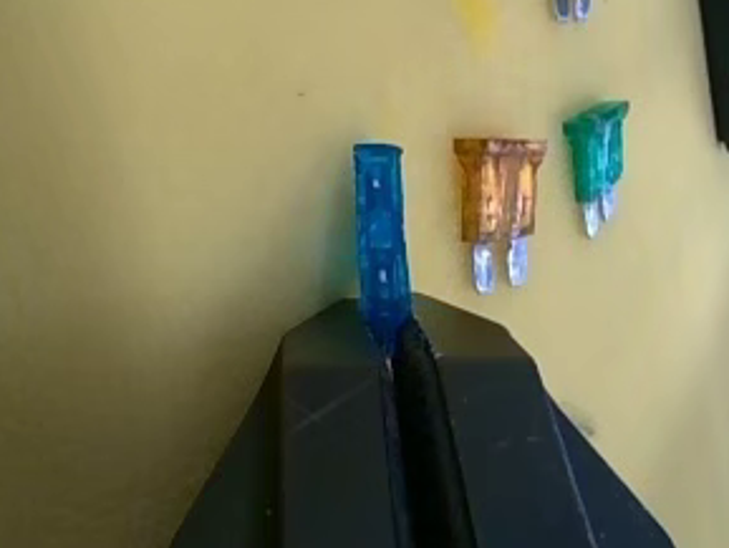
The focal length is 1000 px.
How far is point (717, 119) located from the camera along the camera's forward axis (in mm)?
231

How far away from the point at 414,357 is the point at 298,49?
31 mm

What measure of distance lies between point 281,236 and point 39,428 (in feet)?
0.100

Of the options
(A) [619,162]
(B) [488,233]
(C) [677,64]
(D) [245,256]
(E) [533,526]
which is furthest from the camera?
(C) [677,64]

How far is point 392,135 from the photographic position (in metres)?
0.109

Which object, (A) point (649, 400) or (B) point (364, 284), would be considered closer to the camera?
(B) point (364, 284)

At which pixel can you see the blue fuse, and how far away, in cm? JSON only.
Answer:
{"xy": [379, 226], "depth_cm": 9.7}

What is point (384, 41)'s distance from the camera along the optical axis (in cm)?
10.8

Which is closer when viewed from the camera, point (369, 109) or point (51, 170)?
point (51, 170)

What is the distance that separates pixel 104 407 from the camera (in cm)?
7.4

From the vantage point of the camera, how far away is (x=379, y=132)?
0.107 m

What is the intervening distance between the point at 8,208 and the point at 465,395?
3.6 cm

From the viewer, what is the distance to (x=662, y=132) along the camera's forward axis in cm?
19.3

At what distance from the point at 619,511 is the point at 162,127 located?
0.045 metres

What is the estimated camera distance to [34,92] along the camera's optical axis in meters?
0.069

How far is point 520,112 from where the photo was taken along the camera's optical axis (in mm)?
138

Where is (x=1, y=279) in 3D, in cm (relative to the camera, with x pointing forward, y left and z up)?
(6.7, 2.5, 0.0)

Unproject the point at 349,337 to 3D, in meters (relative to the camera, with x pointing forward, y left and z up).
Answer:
(0.089, 0.001, -0.006)
